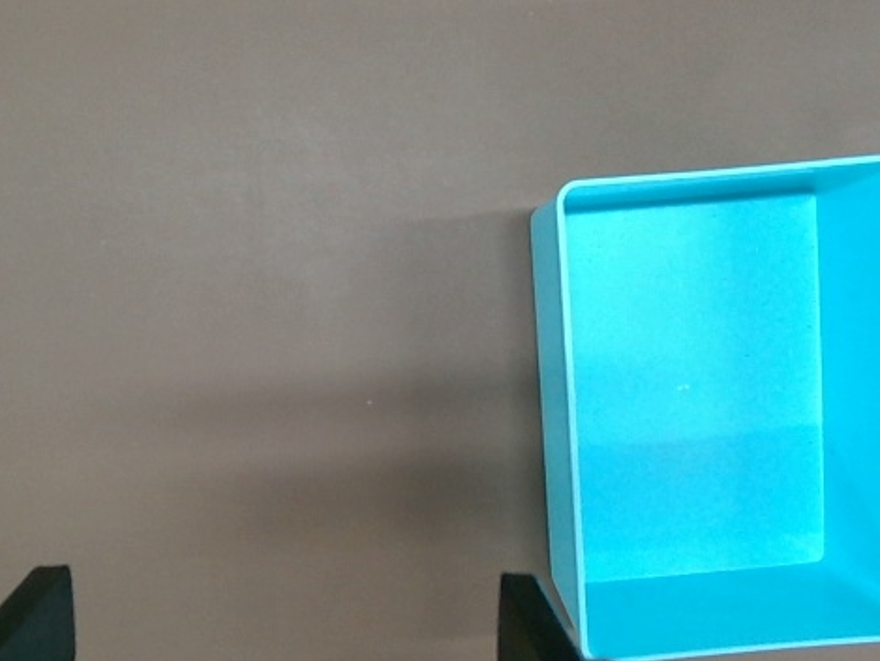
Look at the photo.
Along the approach vector, what's the offset from the TCP to the bin at (548, 417)? No need to be exact. Tell me briefly. 372 millimeters in the pointing direction.
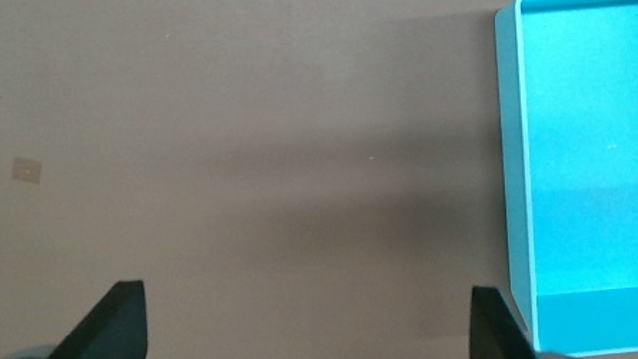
Along the approach vector, what's the offset from the TCP to the teal bin at (514, 153)? No need to be exact. Tell me briefly. 340 millimeters in the pointing direction.
